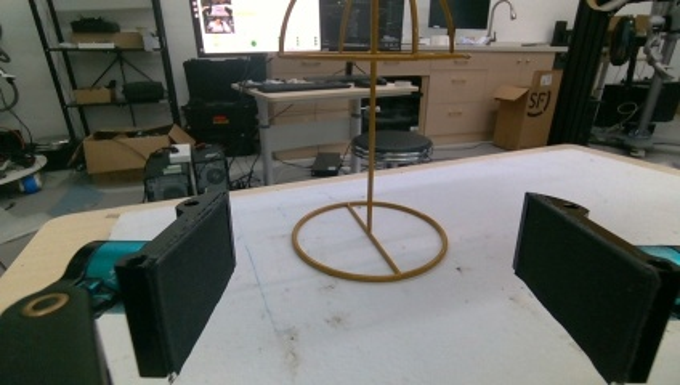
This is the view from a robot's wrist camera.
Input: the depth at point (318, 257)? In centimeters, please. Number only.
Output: 32.5
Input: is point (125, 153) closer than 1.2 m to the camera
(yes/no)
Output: no
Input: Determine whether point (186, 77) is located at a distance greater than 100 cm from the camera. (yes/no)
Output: yes
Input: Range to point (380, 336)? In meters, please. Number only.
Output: 0.236
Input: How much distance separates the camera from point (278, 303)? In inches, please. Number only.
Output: 10.5
